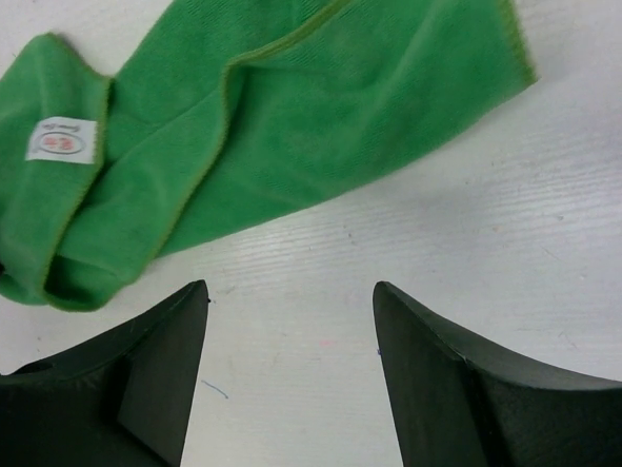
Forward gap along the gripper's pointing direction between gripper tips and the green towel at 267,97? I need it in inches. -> ~4.1 inches
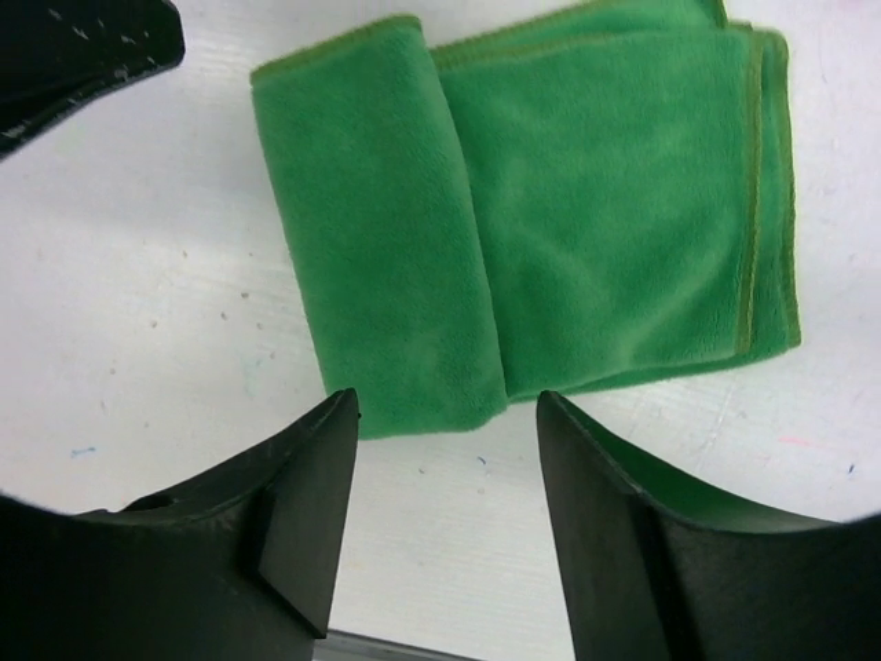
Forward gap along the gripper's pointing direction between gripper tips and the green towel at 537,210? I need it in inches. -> ~3.9 inches
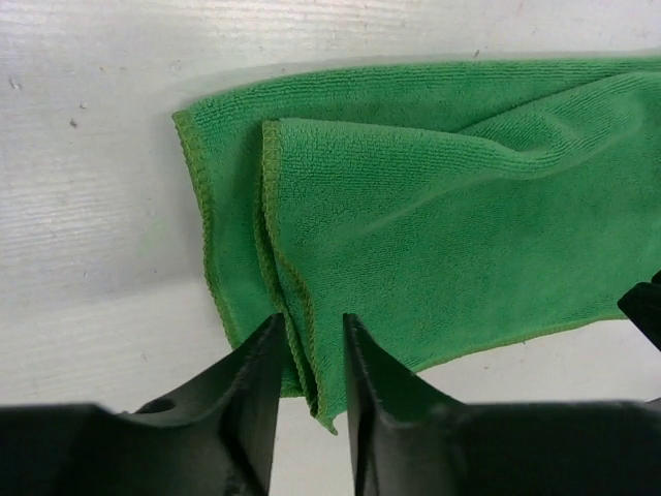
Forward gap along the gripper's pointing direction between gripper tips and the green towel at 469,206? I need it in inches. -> ~2.4 inches
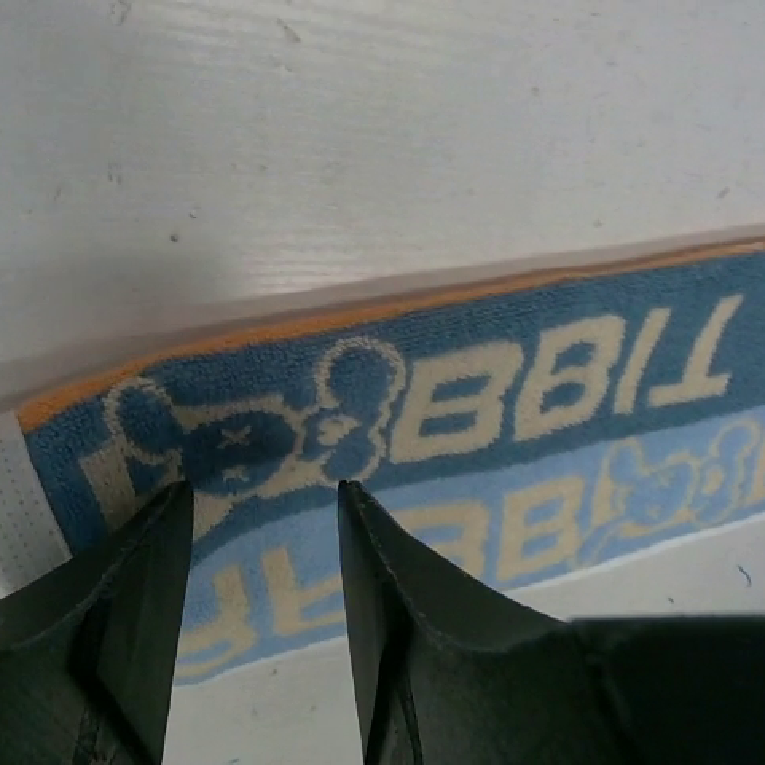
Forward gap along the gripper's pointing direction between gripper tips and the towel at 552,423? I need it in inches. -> ~1.5 inches
